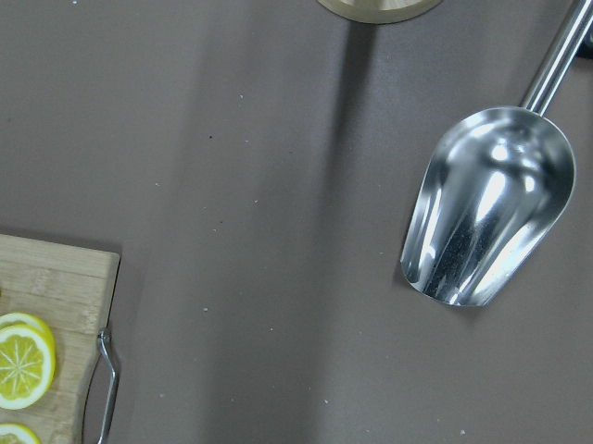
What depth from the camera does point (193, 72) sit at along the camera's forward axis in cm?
37.0

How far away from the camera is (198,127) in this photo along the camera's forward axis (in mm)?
364

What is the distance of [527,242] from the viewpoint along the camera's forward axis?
0.303 m

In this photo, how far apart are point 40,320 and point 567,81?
46.0 cm

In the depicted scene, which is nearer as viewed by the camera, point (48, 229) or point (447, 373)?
point (447, 373)

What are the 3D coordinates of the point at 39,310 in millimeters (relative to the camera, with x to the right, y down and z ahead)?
(-204, 71, 338)

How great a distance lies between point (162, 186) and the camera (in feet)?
1.184

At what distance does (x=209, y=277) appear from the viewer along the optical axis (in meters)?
0.349

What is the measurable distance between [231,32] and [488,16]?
0.218 metres

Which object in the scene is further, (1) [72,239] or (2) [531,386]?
(1) [72,239]

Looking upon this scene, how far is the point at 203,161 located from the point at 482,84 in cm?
23.8

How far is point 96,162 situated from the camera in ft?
1.208

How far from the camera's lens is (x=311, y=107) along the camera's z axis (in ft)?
1.174

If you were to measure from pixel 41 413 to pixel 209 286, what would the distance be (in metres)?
0.160

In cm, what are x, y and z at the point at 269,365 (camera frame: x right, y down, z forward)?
(-2.2, 11.5, 33.7)

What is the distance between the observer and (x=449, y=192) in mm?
311

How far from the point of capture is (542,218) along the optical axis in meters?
0.300

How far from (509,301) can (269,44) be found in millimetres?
286

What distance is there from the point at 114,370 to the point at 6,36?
31.7 cm

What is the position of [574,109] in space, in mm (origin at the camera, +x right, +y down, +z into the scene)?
(221, -89, 340)
